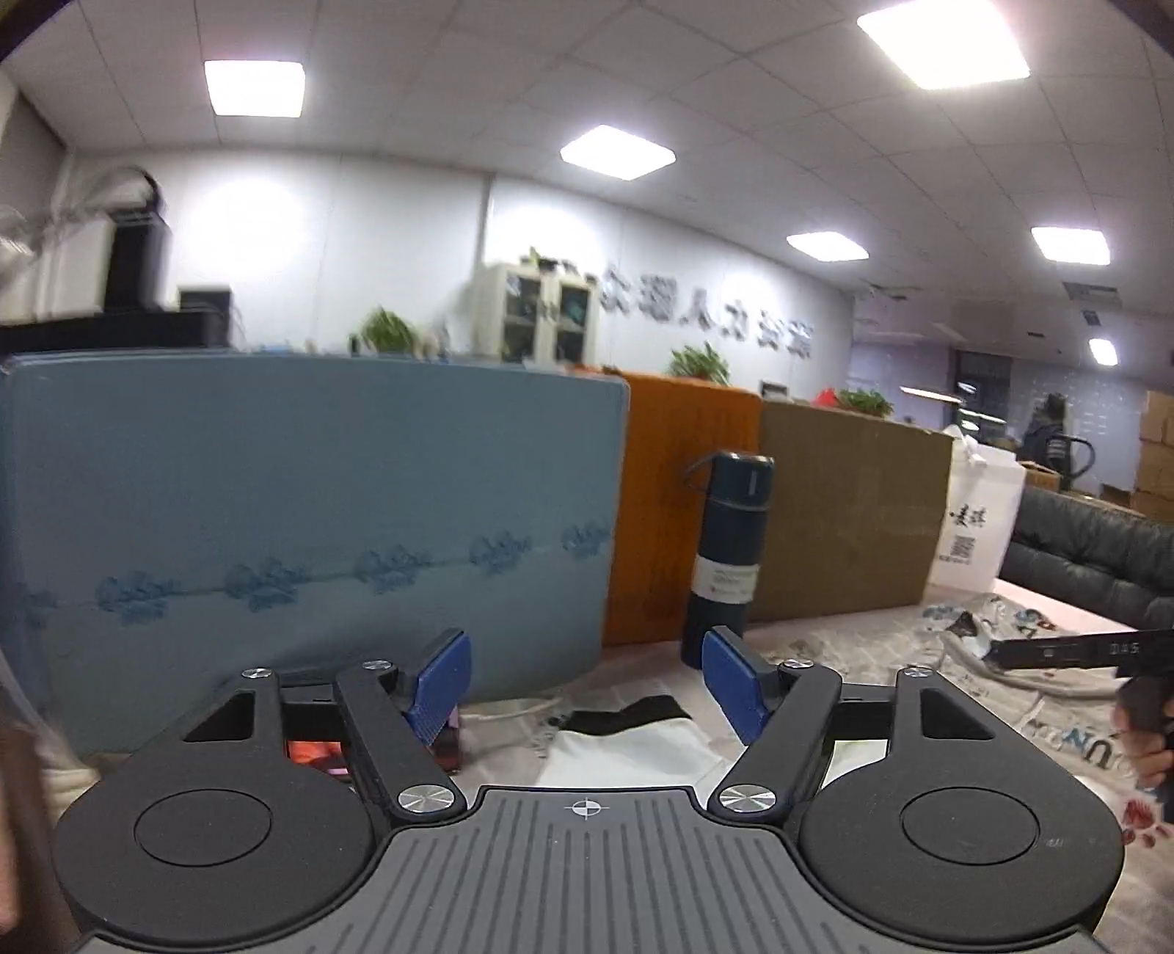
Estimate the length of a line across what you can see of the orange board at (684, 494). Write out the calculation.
Actual size ≈ 28.6 cm
Edges: (675, 639), (692, 380)
Apparent size = √((692 - 675)² + (639 - 380)²) = 260 px
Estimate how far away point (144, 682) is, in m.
0.236
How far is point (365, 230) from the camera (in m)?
3.129
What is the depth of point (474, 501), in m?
0.386
